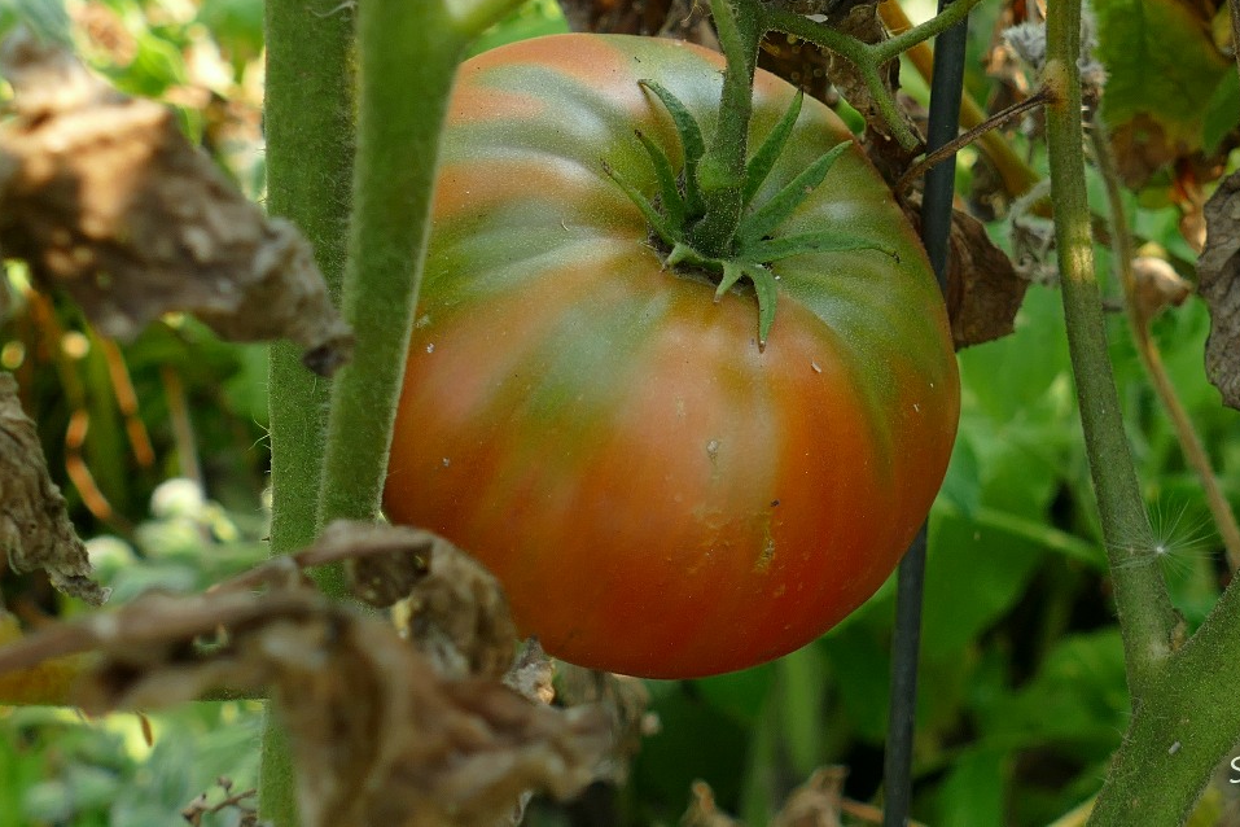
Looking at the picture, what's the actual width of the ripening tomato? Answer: ~0.089 m
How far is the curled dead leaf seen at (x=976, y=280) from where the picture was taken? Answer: ~0.378 m
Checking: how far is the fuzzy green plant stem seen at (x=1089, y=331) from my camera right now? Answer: ~0.331 m
